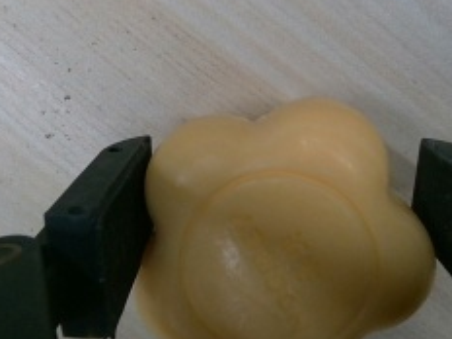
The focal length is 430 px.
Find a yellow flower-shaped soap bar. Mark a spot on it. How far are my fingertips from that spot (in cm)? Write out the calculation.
Where the fingertips would meet: pixel (280, 164), depth ≈ 11.2 cm
Yellow flower-shaped soap bar: pixel (289, 263), depth ≈ 7.3 cm
Ahead = object depth - fingertip depth = 7.3 - 11.2 = -3.9 cm
Right of the fingertips ≈ -0.2 cm
Down from the fingertips ≈ 1.5 cm
Total distance = √(ahead² + right² + down²) = √((-3.9)² + (-0.2)² + 1.5²) = 4.2 cm
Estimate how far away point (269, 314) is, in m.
0.073
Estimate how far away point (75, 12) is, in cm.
11.1
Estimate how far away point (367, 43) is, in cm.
10.9
